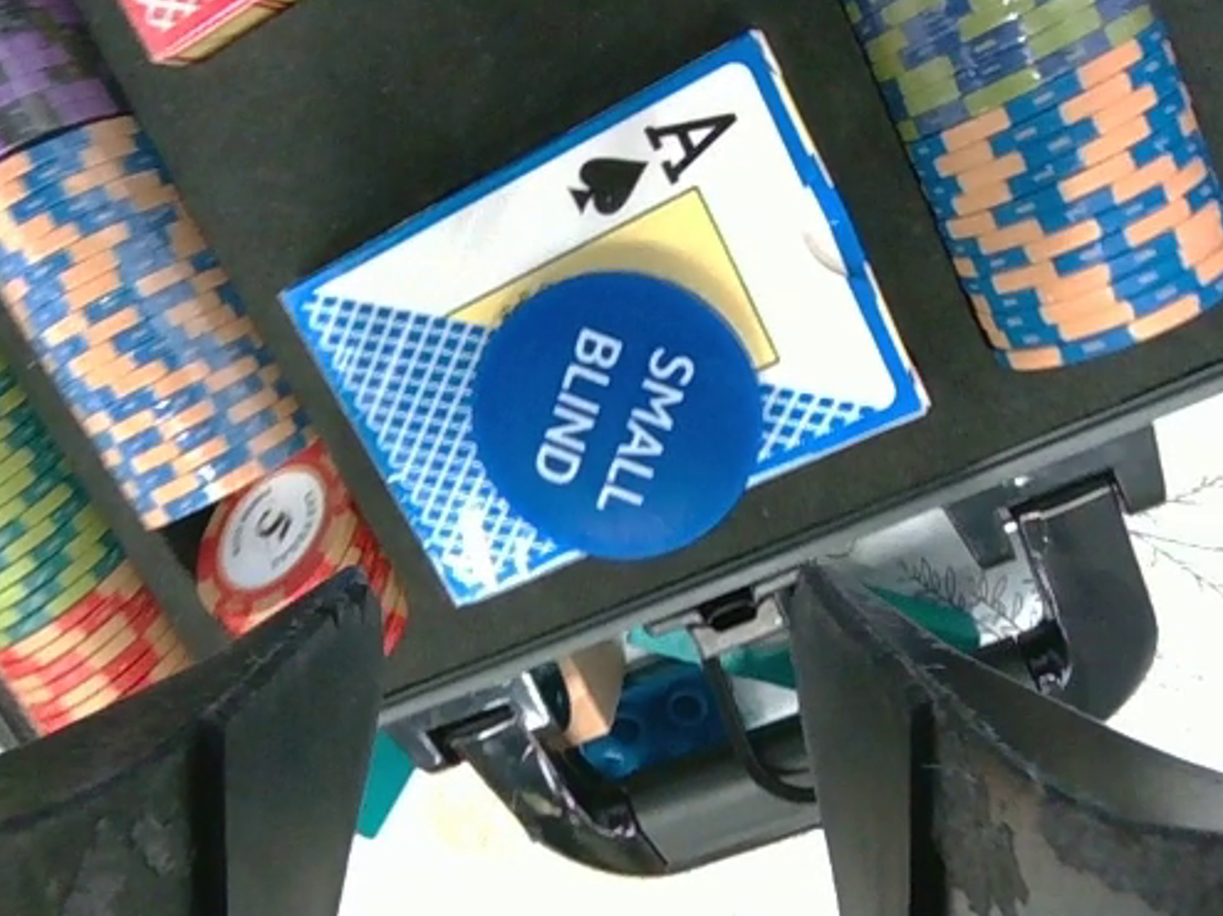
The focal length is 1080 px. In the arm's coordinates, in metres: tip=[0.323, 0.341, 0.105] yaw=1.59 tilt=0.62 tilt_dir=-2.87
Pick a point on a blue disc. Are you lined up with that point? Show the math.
Blue disc: at (615, 384)
Where the gripper would land if lowered straight down: (623, 513)
Error right in the picture ≈ -0.002 m
Error up in the picture ≈ 0.022 m
Picture right, in the arm's axes = (cos(yaw), sin(yaw)) = (cos(1.59), sin(1.59)) = (-0.019, 1.000)
Picture up, in the arm's axes = (-sin(yaw), cos(yaw)) = (-1.000, -0.019)
Move = error right × picture right + error up × picture up = -0.002 × (-0.019, 1.000) + 0.022 × (-1.000, -0.019) = (-0.022, -0.002) m
Goal = tip + move = (0.323, 0.341) + (-0.022, -0.002) = (0.301, 0.339) m
Length of the move = √((-0.022)² + (-0.002)²) = 0.022 m
Lined up (within 0.02 m)? 0.022 ≥ 0.02, so no
